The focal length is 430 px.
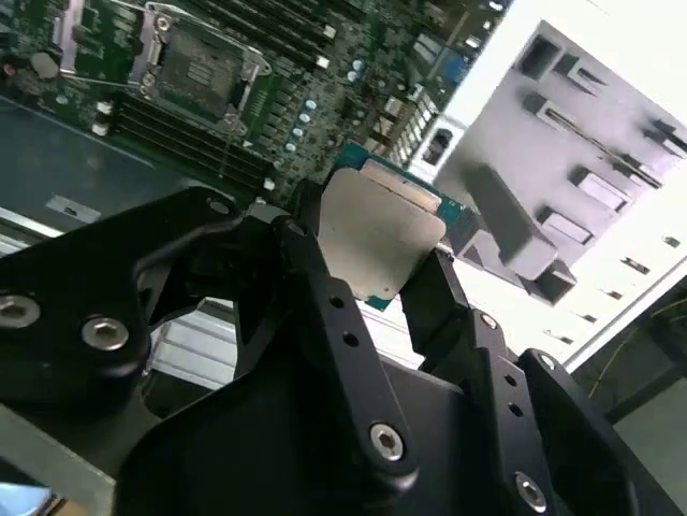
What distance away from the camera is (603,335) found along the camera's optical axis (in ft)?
1.696

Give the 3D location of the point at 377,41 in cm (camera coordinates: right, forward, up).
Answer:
(2.8, 33.4, 16.8)

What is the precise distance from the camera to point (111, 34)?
33.4 cm

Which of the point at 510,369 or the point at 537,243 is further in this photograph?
the point at 537,243

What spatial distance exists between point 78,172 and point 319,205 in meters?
0.279

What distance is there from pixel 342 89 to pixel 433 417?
0.320 meters

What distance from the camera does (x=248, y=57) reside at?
13.38 inches

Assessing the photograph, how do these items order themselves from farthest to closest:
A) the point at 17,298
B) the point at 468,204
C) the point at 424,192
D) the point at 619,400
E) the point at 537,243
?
the point at 619,400 > the point at 468,204 > the point at 537,243 > the point at 424,192 > the point at 17,298

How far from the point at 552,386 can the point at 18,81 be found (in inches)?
17.51

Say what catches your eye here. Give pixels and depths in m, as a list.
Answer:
- cpu (381, 226): 0.146 m

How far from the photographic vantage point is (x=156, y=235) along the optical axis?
0.284 feet

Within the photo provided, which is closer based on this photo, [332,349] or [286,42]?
[332,349]

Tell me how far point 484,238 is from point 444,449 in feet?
1.268

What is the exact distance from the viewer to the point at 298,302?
0.089 m

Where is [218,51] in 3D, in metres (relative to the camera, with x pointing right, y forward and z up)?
(-0.099, 0.337, 0.163)

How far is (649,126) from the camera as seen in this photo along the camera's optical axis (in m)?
0.375

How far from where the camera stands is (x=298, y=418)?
0.070 metres

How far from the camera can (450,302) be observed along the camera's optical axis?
132 mm
